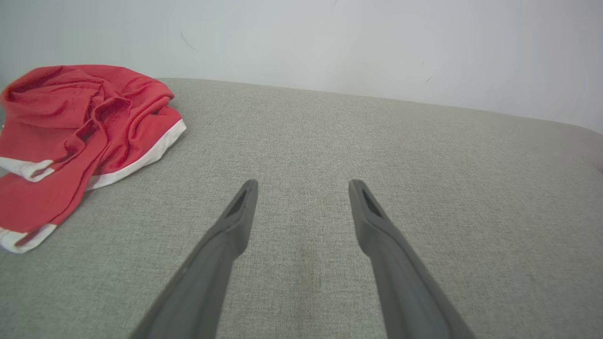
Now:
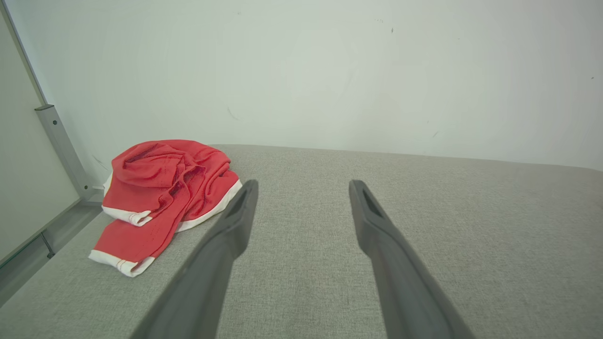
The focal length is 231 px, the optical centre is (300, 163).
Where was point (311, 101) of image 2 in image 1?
[288, 29]
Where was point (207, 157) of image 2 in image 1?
[141, 90]
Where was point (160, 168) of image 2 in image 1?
[65, 101]
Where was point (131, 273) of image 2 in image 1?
[16, 247]
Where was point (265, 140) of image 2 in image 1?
[233, 77]
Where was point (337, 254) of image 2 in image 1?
[309, 219]
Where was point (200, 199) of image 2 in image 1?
[122, 145]
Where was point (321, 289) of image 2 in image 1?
[284, 267]
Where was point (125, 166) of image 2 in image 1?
[12, 98]
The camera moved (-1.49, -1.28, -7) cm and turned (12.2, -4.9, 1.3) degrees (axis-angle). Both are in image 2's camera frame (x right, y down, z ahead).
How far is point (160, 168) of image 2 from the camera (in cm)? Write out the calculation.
Match in image 1: (65, 101)
Lens distortion: too large to triangulate
Depth ~ 29.1 cm
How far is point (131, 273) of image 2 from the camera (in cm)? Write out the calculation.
Match in image 1: (16, 247)
Lens distortion: too large to triangulate
Depth ~ 20.6 cm
